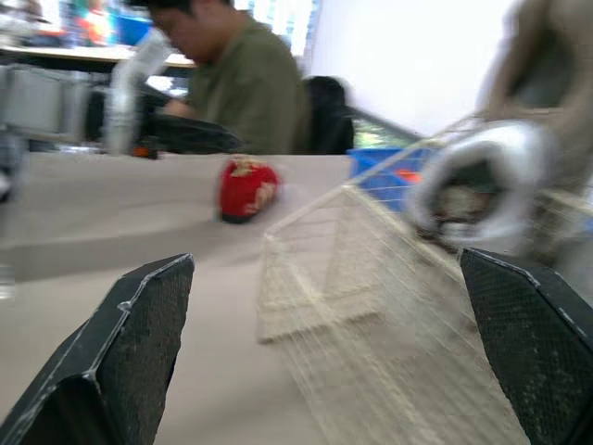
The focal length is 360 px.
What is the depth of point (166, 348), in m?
0.080
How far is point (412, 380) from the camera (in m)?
0.281
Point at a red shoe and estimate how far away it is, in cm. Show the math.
Location: (250, 183)
Edges: (241, 223), (254, 158)
Size in the image = sqrt((254 - 241)^2 + (223 - 158)^2) = 66 px
Actual size: about 9.1 cm
Distance = focal length * actual size / size in the image = 360 * 9.1 / 66 = 49.6 cm
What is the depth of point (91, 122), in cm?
31.6
